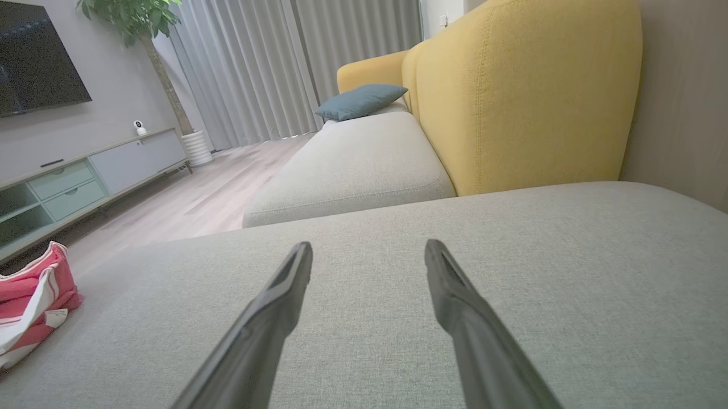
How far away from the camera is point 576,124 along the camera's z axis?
50.2 centimetres

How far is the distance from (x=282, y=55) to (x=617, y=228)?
13.042 feet

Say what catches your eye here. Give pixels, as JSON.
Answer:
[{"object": "garment", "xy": [30, 296]}]

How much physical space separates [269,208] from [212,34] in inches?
152.24

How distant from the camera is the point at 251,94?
366.9cm

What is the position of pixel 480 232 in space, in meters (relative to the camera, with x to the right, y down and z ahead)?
(0.150, 0.007, 0.362)

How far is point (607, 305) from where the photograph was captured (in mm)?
235

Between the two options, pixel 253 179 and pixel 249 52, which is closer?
pixel 253 179

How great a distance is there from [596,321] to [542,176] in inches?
16.12

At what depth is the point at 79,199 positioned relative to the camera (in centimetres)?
189.9

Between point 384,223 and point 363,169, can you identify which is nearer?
point 384,223

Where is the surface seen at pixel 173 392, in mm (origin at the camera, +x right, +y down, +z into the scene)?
(-173, 151, 248)

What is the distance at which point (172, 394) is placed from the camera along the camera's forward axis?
245mm

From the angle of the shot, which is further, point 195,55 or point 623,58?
point 195,55

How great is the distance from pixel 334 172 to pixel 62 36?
3151 mm

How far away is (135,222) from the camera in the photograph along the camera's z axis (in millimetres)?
1966

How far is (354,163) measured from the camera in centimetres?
79.6

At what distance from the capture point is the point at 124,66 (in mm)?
2699
